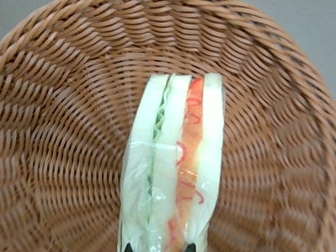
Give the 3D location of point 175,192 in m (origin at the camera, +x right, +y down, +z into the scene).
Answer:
(0.004, 0.032, 0.153)

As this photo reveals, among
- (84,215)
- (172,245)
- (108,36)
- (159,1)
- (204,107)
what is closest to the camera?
(172,245)

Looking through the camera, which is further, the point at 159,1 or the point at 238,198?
the point at 238,198

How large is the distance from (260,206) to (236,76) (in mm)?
111

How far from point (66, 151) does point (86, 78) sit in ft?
0.207

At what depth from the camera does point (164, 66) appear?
274mm

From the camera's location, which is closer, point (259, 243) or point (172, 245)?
point (172, 245)

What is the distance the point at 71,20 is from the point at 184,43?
0.085 meters

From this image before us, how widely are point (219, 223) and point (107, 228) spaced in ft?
0.321

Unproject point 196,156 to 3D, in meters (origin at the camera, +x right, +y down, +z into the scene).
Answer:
(0.014, 0.015, 0.161)

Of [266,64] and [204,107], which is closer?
[204,107]

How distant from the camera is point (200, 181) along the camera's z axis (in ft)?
0.513

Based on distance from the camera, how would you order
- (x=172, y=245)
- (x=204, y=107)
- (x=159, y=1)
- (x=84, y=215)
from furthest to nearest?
(x=84, y=215) > (x=159, y=1) > (x=204, y=107) > (x=172, y=245)

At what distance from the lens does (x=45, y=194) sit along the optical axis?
286 mm

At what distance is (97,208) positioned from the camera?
0.283 m

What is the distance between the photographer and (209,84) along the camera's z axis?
0.598ft

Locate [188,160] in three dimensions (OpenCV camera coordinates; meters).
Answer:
(0.010, 0.017, 0.160)

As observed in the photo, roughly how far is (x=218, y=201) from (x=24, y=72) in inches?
7.19

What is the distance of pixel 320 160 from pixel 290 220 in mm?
58

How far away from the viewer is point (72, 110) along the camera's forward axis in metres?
0.279

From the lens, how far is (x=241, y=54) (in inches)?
9.75

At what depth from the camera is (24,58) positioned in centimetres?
24.8

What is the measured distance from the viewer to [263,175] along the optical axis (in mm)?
269
